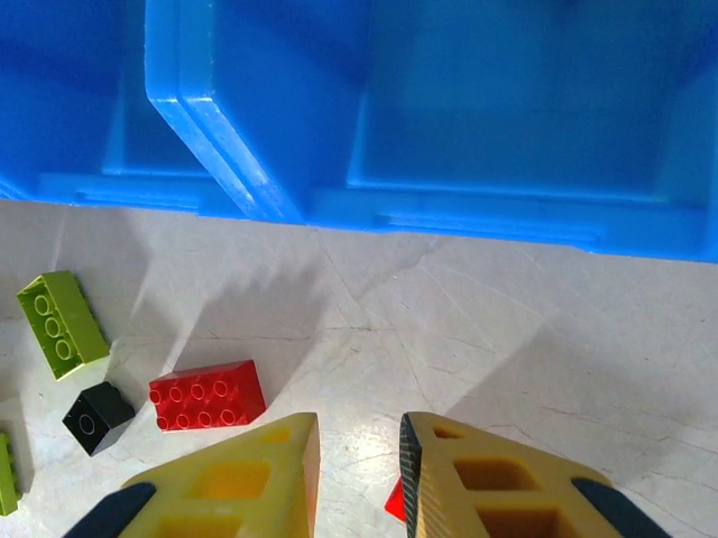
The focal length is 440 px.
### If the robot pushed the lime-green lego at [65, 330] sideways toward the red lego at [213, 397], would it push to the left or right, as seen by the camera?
right

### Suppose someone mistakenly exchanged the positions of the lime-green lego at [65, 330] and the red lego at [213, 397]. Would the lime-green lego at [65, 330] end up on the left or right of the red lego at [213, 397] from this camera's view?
right

